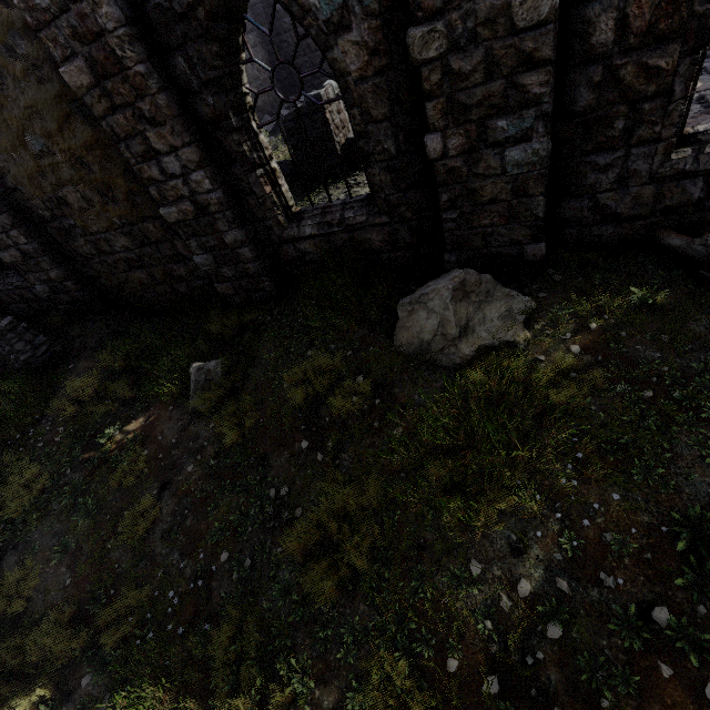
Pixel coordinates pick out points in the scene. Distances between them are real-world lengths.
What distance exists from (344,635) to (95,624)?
349cm

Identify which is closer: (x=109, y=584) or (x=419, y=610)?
(x=419, y=610)

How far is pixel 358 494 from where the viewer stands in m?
3.73

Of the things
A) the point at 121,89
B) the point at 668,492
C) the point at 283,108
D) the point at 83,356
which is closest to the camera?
the point at 668,492

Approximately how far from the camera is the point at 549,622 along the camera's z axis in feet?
8.93

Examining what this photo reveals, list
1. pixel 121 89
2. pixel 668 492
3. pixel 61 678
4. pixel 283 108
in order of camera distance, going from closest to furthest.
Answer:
pixel 668 492 → pixel 61 678 → pixel 121 89 → pixel 283 108

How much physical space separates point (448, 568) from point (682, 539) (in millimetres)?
1781

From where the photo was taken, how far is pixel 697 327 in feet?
12.7

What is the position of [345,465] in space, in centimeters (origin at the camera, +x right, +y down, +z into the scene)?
(-11, 133, 427)

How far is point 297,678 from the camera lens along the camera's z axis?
333 centimetres

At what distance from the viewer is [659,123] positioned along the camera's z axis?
3.91 metres

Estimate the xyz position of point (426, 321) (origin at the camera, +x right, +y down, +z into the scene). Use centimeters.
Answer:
(96, -45, 476)

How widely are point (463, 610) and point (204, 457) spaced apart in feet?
13.8

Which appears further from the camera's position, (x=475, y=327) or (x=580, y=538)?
(x=475, y=327)

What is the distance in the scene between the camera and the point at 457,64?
371 centimetres

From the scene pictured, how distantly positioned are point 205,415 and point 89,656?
10.6 feet

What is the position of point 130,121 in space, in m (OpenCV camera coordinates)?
(-3.22, -3.35, 5.09)

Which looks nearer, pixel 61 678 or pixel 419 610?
pixel 419 610

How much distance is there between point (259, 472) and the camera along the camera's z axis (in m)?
5.05

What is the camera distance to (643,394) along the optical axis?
11.5ft

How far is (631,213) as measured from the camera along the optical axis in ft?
15.2

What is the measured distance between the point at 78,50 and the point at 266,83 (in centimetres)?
1406

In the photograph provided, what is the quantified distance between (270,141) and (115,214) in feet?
30.5
